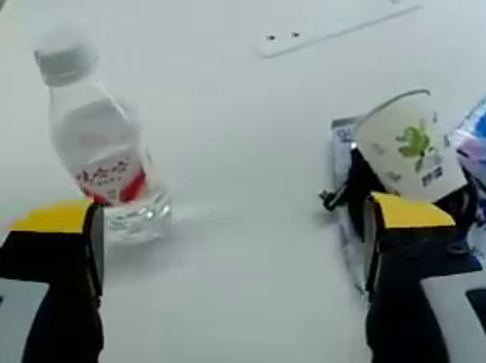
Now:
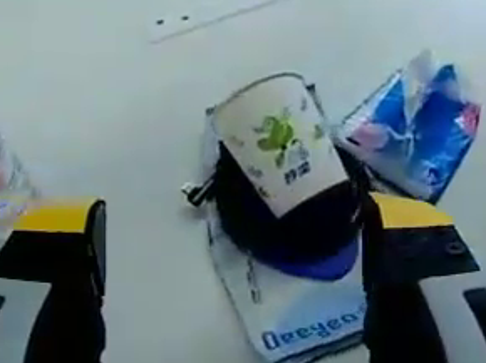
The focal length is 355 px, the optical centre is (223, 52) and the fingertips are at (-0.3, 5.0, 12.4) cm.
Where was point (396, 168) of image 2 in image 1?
out of view
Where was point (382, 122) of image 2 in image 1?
out of view
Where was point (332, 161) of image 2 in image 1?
[456, 168]
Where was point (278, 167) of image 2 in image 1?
[416, 172]
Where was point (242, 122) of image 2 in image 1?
[385, 132]
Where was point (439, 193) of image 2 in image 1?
out of view
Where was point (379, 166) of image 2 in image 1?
[481, 175]
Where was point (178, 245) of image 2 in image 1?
[310, 247]
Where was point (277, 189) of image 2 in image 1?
[413, 191]
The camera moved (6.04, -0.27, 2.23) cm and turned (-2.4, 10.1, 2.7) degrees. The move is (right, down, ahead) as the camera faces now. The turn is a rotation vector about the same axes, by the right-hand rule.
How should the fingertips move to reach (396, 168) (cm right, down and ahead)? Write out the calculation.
Same point in image 1: out of view, so can't triangulate
Depth ~ 23.3 cm
Right of the camera ~ 12.9 cm
Down from the camera ~ 8.7 cm
Offset = (right, down, depth) - fingertips = (12.9, 8.7, 23.3) - (-0.3, 5.0, 12.4) = (13.2, 3.7, 10.9) cm
Is that point where the fingertips would close? no
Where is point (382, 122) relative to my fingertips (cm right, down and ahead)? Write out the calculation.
Same point in image 1: out of view, so can't triangulate
Depth ~ 27.2 cm
Right of the camera ~ 13.3 cm
Down from the camera ~ 5.9 cm
Offset = (right, down, depth) - fingertips = (13.3, 5.9, 27.2) - (-0.3, 5.0, 12.4) = (13.6, 0.9, 14.8) cm
Is that point where the fingertips would close? no
